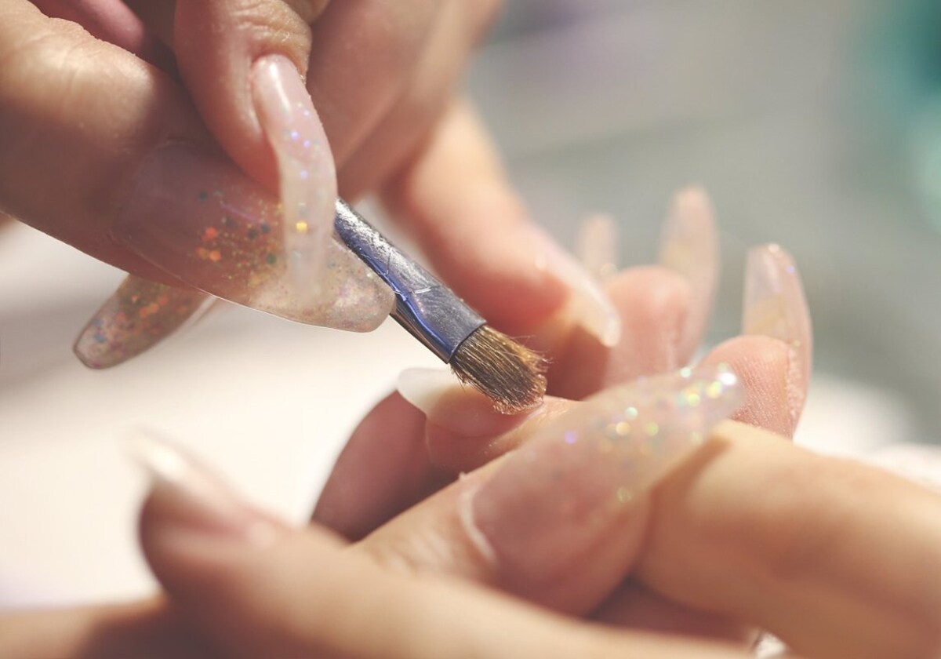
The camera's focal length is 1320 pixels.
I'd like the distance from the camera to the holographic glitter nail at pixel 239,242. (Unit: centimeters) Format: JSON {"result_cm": 13.7}
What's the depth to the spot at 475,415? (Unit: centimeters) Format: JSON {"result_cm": 15.1}
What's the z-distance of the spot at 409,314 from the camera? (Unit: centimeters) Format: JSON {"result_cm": 14.7}
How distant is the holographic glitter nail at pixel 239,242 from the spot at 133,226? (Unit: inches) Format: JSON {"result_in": 0.4}
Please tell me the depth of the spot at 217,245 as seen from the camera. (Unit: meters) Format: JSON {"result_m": 0.137}
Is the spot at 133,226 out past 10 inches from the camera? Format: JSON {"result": false}
